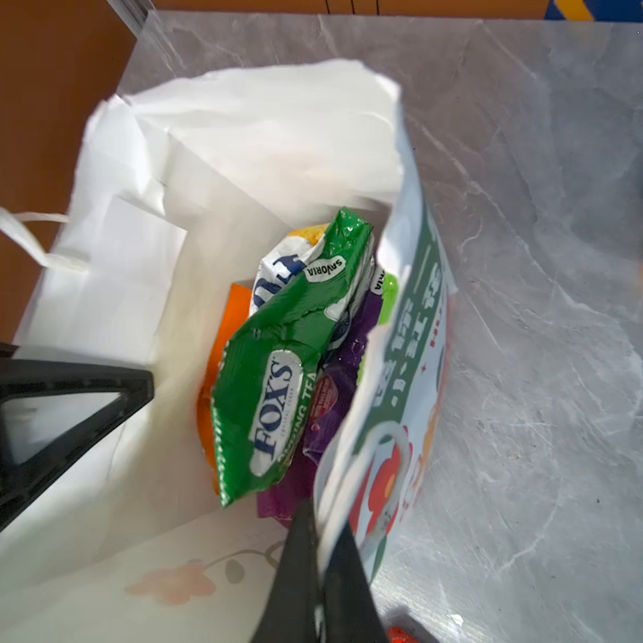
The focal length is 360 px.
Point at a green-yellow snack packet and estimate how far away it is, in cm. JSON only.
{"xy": [275, 349], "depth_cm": 17.4}
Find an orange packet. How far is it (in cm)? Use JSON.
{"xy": [236, 311], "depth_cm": 21.9}
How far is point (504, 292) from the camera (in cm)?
35.9
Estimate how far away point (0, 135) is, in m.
0.490
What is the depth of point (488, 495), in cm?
32.7
